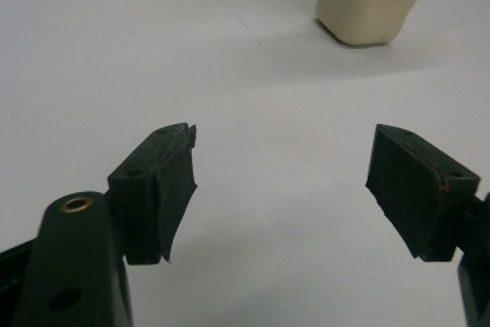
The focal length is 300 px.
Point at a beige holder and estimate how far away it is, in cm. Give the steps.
Location: (364, 22)
Edge pixels: (321, 22), (403, 22)
Span in the image = 403 − 321 = 82 px
True span ≈ 8.6 cm
Distance from the camera = focal length × true span / span in the image = 300 × 8.6 / 82 = 31.5 cm
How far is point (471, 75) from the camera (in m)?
0.331
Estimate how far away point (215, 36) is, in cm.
29.0
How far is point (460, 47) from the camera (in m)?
0.378
